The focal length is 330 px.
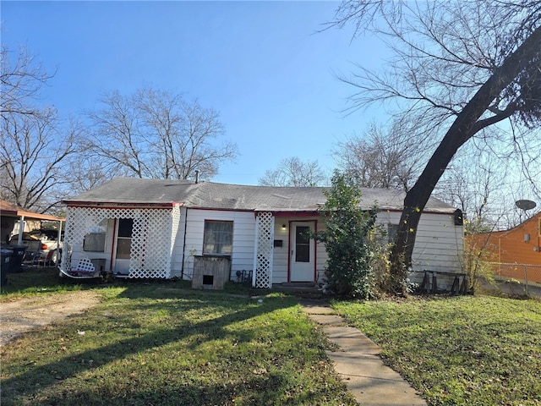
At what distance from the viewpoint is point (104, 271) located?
10594 mm

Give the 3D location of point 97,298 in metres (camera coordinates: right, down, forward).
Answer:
(-4.13, 2.27, 7.92)

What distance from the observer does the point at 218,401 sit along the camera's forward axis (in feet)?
10.2

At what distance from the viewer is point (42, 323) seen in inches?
223

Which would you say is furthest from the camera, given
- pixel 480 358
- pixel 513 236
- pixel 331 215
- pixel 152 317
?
pixel 513 236

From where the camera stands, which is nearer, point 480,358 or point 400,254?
point 480,358

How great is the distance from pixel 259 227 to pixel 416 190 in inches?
184

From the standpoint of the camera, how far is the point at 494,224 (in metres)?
10.9

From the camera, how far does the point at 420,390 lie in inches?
135

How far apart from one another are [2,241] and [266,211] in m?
13.9

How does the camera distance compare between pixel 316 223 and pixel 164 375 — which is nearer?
pixel 164 375

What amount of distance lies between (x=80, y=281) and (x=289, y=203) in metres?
7.13

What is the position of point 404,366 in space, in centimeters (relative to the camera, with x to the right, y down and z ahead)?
(163, 199, 403)

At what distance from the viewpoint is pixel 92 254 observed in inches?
434

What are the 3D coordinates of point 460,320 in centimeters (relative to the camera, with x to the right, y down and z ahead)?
(362, 224, 633)

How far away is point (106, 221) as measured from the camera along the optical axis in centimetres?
1123

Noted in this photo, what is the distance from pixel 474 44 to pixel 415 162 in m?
3.27

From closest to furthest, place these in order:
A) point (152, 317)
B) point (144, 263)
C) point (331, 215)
point (152, 317) < point (331, 215) < point (144, 263)

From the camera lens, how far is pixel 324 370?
12.6 feet

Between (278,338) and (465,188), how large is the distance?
449 inches

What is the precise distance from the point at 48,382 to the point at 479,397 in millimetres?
4336

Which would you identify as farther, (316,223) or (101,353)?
(316,223)

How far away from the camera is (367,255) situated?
816 cm
